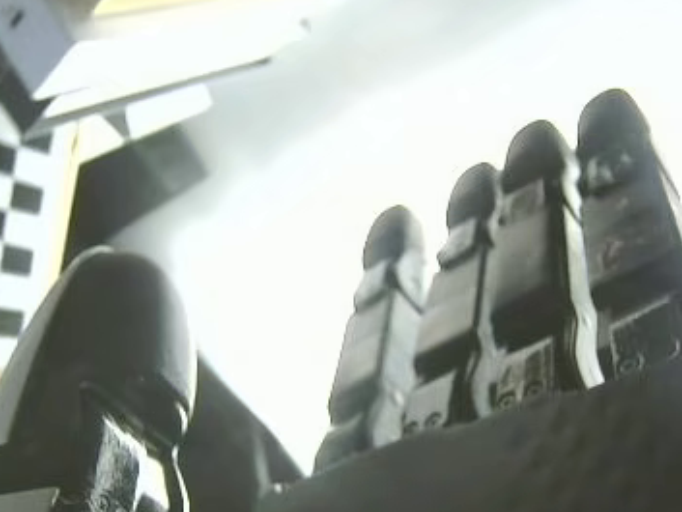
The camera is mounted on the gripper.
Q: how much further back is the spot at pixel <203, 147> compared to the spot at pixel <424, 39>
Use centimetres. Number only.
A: 16.1
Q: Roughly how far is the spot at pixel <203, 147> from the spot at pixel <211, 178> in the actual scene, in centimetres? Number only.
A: 3.2
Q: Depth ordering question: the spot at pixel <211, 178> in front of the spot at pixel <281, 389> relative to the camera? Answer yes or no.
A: yes
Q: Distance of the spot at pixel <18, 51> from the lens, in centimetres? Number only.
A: 24.5
